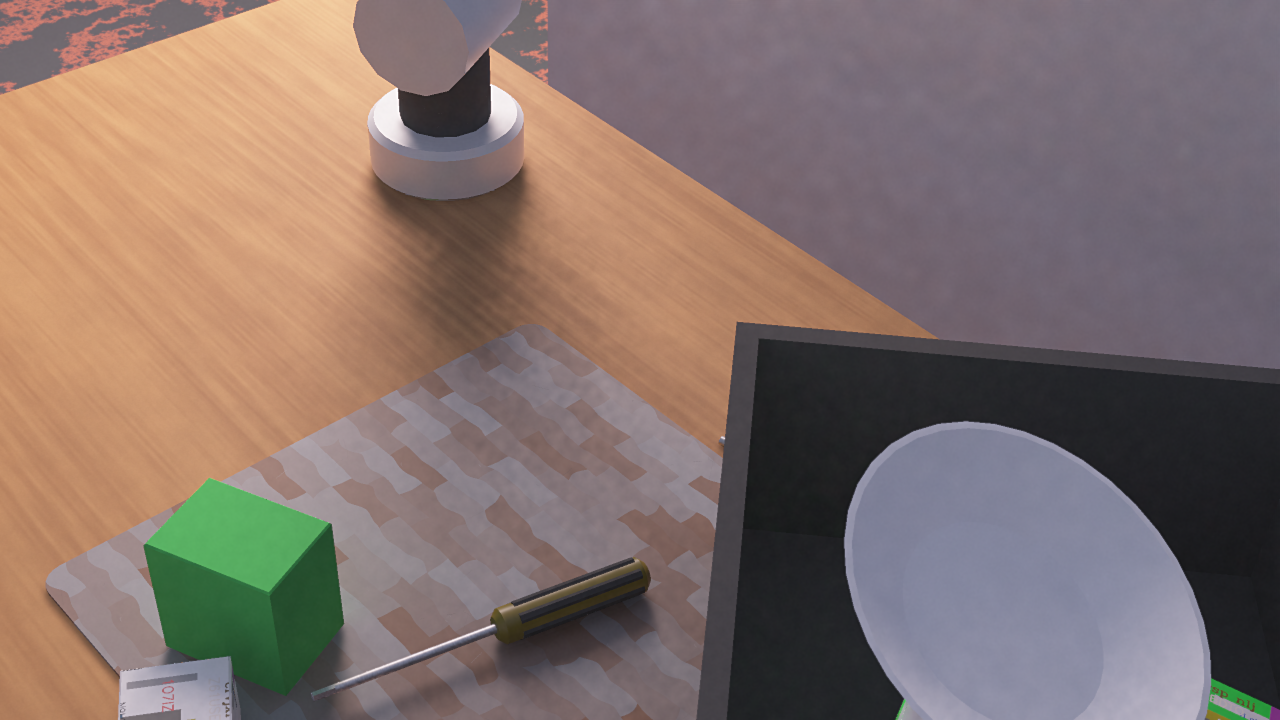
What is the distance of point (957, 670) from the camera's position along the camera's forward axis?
61.6 cm

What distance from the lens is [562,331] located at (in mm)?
934

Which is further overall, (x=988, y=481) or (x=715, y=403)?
(x=715, y=403)

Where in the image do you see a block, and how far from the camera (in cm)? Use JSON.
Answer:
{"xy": [246, 584], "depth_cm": 69.5}

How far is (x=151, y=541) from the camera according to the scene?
0.712 metres

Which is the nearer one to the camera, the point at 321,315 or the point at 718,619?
the point at 718,619

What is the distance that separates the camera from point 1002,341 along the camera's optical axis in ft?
3.795

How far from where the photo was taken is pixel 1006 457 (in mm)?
666

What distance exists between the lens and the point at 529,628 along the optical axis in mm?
752

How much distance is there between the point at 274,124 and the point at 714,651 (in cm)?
60.6

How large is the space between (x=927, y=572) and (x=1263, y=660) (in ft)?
0.712

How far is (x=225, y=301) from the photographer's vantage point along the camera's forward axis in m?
0.946

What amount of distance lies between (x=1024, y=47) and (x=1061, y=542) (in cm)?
45.9

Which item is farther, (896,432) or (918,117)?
(918,117)

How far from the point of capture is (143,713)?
679mm

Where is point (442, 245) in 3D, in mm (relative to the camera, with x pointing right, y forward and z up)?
(-115, 992, 67)

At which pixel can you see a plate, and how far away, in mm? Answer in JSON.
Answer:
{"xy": [1019, 585], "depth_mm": 650}

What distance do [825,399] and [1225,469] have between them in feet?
0.594

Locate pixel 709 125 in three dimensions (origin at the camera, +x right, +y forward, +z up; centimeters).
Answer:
(5.3, 130.8, 18.0)
